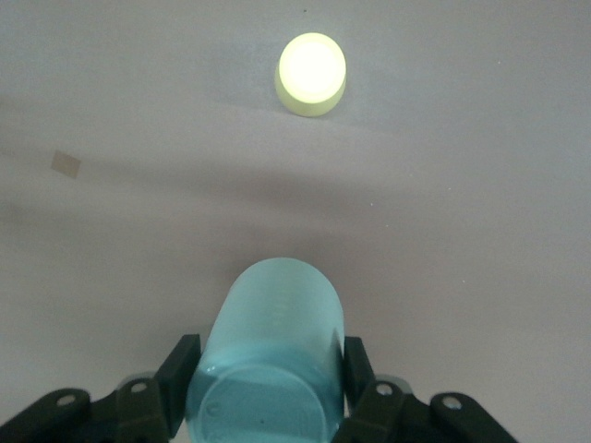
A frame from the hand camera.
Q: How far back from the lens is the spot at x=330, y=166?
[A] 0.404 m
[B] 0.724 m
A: A
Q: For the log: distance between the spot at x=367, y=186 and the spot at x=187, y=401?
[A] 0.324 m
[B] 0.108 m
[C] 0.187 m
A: A
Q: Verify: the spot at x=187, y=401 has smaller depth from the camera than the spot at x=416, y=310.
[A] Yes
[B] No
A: A
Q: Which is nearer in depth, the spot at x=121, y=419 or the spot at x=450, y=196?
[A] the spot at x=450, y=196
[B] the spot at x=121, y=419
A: B
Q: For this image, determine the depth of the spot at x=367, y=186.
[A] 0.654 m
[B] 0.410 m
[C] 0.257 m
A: B
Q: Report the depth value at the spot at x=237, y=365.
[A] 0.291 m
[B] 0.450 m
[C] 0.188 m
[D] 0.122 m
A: D
